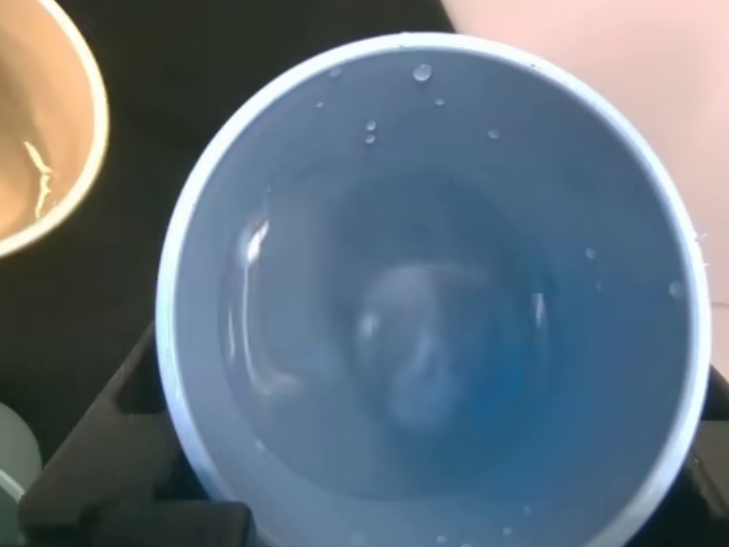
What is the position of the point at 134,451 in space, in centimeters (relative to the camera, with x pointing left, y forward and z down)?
(3.3, 7.2, 2.5)

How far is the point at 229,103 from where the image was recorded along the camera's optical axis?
260 millimetres

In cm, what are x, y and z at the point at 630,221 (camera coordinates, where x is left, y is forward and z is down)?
(-4.4, 8.5, -0.9)

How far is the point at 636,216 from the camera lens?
8.3cm

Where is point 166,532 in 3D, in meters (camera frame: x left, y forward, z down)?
(0.024, 0.061, 0.031)

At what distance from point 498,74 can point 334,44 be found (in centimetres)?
23.6

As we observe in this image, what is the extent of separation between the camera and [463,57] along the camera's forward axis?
80 mm

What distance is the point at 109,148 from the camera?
0.227 m

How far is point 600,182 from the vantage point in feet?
0.286

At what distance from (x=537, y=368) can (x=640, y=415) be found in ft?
0.107

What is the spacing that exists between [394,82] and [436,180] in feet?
0.094

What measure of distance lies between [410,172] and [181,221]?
0.052 meters

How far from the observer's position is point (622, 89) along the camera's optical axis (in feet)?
1.093

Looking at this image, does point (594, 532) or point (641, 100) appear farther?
point (641, 100)

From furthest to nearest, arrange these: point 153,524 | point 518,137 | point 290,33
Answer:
point 290,33 → point 518,137 → point 153,524

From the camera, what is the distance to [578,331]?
102 millimetres

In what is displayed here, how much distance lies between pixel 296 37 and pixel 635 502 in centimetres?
27.9

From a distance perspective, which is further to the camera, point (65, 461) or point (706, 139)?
point (706, 139)

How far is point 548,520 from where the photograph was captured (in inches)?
3.22

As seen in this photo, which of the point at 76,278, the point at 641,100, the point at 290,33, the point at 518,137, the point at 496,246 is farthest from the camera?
the point at 641,100

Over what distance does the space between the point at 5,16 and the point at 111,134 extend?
0.304 ft

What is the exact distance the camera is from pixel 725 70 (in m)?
0.296

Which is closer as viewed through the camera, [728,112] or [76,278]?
[76,278]
